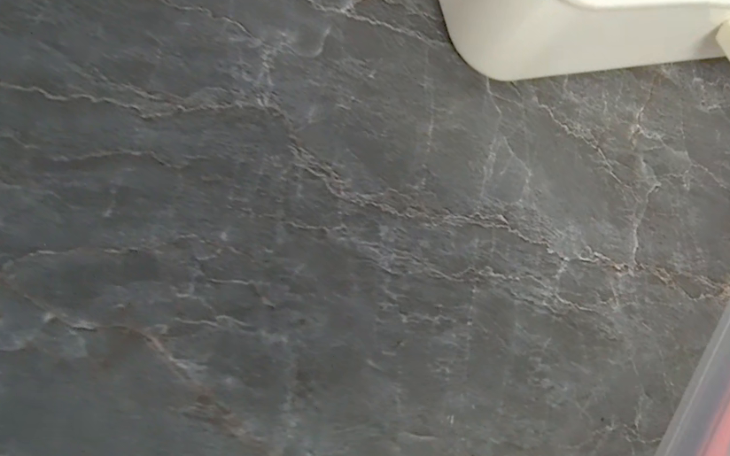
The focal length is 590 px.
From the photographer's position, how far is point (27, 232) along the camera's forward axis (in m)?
0.187

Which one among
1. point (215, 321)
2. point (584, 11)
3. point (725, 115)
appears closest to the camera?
point (584, 11)

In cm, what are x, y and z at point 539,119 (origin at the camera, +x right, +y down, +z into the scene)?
(7.0, -4.1, 23.2)

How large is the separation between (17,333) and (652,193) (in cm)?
21.4

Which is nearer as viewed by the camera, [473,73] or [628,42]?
[628,42]

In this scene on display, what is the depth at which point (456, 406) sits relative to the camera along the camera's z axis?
197mm

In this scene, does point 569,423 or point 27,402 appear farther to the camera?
point 569,423

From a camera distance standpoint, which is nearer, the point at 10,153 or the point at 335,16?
the point at 10,153

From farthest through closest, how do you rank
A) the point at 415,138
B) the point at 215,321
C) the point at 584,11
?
the point at 415,138, the point at 215,321, the point at 584,11

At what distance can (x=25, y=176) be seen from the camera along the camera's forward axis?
19.0 centimetres

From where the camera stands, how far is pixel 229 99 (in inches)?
8.10

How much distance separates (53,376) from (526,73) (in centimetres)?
16.6

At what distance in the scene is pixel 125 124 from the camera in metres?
0.198

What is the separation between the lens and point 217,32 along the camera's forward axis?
0.210 metres

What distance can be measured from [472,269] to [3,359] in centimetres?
12.6

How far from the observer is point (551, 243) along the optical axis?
22.0 centimetres

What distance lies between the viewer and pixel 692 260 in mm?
233

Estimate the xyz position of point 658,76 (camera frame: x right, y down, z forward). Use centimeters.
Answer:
(13.5, -6.7, 25.4)

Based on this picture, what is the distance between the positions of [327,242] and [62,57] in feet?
0.269

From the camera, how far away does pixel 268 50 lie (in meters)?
0.212

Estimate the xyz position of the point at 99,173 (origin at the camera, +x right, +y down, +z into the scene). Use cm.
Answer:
(-6.6, -1.3, 19.3)

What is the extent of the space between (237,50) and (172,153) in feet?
0.123

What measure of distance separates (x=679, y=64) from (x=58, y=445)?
0.266 metres
